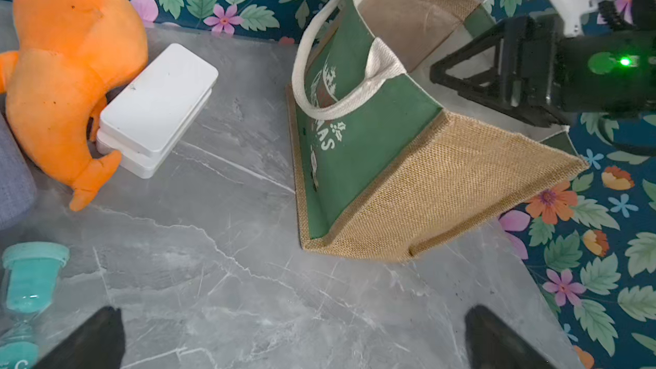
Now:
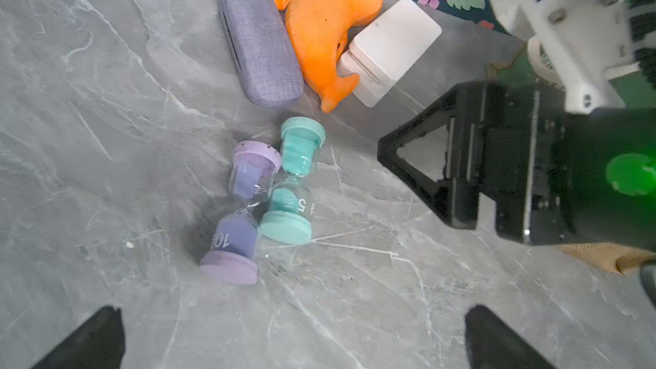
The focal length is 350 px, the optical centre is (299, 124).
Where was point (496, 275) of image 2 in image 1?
[299, 316]
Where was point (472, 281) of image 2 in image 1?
[274, 337]
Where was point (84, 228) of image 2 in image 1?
out of view
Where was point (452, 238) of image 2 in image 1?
[251, 297]
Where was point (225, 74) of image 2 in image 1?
out of view
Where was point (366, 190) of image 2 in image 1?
[144, 285]
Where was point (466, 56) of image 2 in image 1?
[264, 82]
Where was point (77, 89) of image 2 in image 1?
out of view
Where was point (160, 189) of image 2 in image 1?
out of view
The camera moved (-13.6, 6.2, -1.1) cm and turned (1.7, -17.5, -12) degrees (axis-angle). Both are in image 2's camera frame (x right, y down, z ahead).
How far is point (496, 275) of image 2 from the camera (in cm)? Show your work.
In image 1: (299, 316)
Lens distortion: small, but non-square pixels can throw off triangulation
Depth by eye: about 36.7 cm
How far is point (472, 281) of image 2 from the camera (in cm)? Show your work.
In image 1: (274, 337)
Lens distortion: small, but non-square pixels can throw off triangulation
Depth by eye: about 35.3 cm
